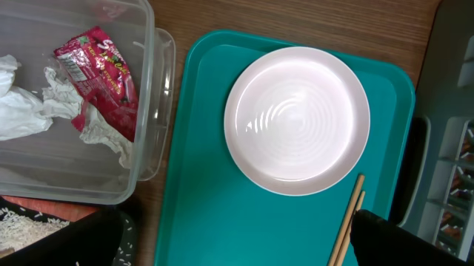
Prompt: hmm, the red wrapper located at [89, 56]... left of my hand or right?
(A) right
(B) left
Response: B

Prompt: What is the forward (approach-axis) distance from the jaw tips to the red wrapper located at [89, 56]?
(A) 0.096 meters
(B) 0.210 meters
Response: B

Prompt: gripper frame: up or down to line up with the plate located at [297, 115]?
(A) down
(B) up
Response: A

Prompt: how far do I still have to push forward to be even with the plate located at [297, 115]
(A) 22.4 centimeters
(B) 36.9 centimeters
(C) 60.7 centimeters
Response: A

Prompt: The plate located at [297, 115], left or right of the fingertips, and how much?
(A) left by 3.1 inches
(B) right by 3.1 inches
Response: B

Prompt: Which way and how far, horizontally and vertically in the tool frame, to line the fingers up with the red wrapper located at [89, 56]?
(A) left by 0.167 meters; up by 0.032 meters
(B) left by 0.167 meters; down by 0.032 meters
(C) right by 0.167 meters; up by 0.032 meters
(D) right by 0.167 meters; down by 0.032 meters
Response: A

